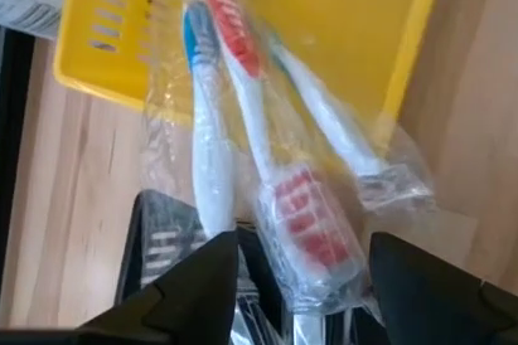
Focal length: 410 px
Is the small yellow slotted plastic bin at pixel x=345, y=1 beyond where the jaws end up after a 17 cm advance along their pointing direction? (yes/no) no
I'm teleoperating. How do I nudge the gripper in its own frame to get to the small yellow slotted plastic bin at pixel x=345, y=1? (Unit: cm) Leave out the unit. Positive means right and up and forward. [2.2, 6.9, 9.3]
